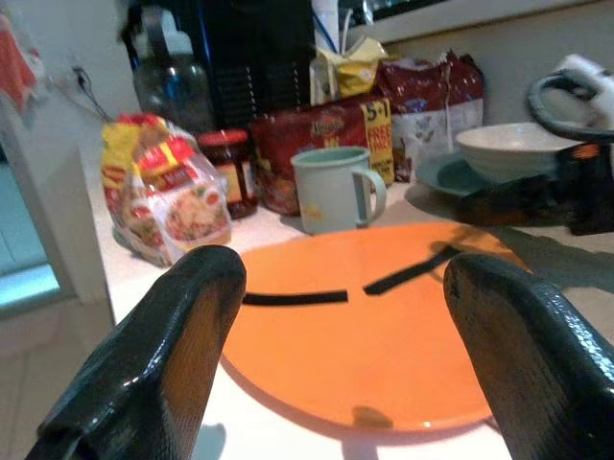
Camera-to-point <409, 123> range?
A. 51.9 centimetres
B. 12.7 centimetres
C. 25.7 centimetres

A

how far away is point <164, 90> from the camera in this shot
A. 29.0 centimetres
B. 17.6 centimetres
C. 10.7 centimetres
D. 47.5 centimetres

D

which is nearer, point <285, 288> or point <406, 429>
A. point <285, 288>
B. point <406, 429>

B

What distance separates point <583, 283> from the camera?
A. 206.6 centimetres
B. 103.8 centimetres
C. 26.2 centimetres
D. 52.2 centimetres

C

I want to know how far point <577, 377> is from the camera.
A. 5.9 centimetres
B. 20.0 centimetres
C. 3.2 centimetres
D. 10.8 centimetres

A

